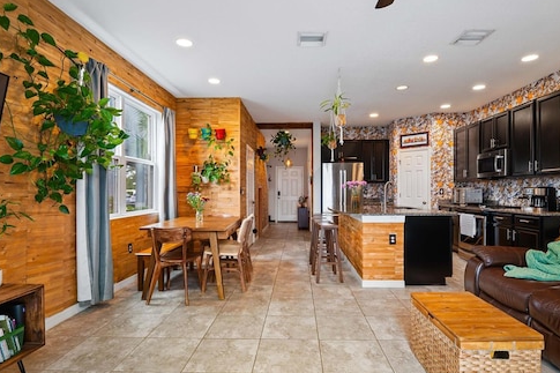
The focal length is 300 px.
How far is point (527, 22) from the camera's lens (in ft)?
8.78

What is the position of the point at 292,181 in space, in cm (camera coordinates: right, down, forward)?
(46, -18, 1053)

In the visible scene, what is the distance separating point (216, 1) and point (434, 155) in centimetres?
544

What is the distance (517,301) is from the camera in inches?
84.2

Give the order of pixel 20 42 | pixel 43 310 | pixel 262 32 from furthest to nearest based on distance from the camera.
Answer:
pixel 262 32
pixel 20 42
pixel 43 310

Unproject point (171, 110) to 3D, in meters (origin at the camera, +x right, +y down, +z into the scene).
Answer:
(-1.71, -1.22, 4.82)

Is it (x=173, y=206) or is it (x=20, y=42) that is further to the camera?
(x=173, y=206)

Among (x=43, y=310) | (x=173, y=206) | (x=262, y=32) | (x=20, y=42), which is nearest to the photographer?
(x=43, y=310)

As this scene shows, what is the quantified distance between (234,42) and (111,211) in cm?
241

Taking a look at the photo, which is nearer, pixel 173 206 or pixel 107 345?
pixel 107 345

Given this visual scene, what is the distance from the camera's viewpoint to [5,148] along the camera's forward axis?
2.24 m

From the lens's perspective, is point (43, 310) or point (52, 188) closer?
point (43, 310)

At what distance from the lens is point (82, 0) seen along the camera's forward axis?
250 cm

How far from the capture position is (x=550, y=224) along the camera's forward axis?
11.4 ft

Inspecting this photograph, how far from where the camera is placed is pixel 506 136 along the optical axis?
4.49 meters

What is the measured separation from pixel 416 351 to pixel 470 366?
2.11 ft

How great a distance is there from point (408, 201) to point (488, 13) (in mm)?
4719

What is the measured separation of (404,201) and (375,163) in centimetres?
117

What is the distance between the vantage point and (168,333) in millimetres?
2559

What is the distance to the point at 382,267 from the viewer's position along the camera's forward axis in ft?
11.9

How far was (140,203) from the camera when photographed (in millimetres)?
4352

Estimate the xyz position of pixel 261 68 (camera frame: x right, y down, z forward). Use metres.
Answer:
(-0.23, -1.53, 3.87)

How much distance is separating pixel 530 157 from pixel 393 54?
99.2 inches
